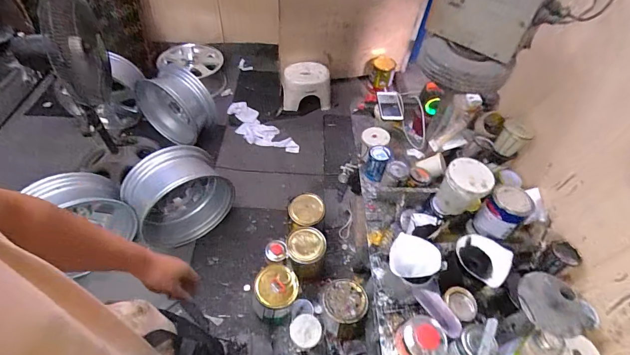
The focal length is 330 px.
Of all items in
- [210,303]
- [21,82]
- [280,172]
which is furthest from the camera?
[21,82]

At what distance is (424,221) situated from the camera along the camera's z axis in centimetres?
96.8

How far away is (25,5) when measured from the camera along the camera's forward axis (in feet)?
6.14

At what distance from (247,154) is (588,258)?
1602 millimetres

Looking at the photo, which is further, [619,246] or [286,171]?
[286,171]

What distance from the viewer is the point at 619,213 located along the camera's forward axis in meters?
0.77

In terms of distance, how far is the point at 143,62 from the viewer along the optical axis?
2.06m

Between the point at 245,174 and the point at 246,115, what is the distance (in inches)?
17.73

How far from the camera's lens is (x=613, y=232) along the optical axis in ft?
2.57

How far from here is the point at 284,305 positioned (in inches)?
46.66

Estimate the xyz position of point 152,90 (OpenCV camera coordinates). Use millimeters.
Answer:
(-880, -472, 1786)

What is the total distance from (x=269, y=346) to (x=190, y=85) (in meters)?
1.30

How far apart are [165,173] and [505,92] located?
1346mm

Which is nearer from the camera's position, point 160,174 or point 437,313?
point 437,313

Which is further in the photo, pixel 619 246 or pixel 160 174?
pixel 160 174

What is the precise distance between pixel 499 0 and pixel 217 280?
4.558ft

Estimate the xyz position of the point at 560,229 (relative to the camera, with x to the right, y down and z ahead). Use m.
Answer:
(0.677, 0.142, 0.909)

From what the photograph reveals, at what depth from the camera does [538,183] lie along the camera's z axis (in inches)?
39.05

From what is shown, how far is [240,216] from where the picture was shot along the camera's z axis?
5.340 feet

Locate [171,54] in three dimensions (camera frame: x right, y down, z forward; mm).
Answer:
(-1001, -859, 2301)

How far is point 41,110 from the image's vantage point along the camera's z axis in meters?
2.05

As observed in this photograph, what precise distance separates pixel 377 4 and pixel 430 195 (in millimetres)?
1501

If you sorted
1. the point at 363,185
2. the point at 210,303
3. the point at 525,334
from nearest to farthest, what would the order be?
the point at 525,334 < the point at 363,185 < the point at 210,303
